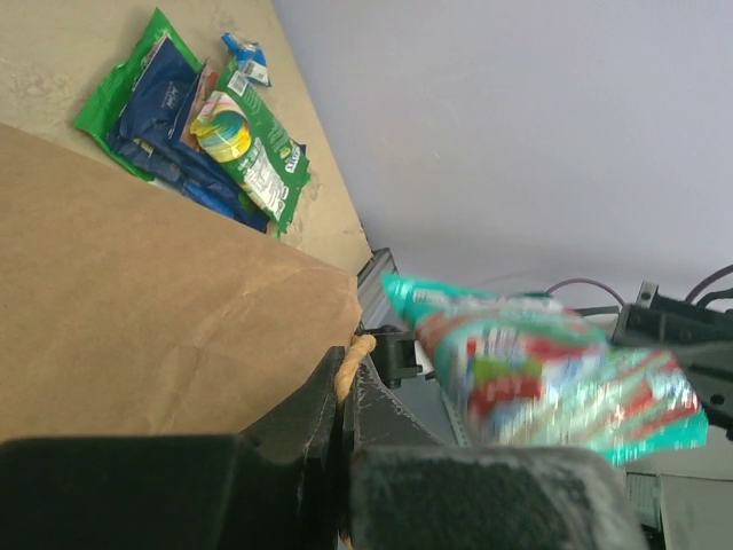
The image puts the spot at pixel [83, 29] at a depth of 44.8 centimeters.
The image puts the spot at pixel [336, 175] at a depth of 83.0 centimeters.
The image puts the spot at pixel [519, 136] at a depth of 72.6 centimeters.
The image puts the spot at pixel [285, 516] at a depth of 5.1 centimeters.
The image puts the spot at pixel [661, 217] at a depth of 70.2 centimeters.
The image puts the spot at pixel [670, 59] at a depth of 59.4 centimeters.
